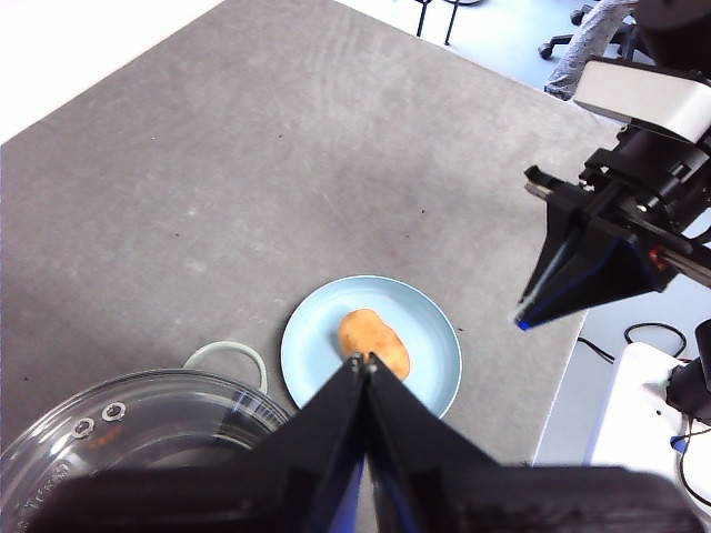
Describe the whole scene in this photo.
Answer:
A grey tabletop holds a light blue plate with a brownish, potato-like item on it, next to a pot with a clear lid. Dark gripper fingers reach in from the bottom edge, and another black robot arm with a gripper is on the right. Part of a wheeled chair base and some cables can be seen beyond the table.
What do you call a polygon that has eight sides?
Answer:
A polygon with eight sides is called an octagon.
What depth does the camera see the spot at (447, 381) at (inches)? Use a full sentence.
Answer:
The distance from the camera to the spot at (447, 381) is 21.9 inches.
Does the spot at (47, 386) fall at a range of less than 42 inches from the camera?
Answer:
Yes
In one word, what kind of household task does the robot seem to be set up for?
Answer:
Cooking
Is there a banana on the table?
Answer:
No, there isn't.
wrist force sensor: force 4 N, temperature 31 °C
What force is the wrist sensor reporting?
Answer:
4 N
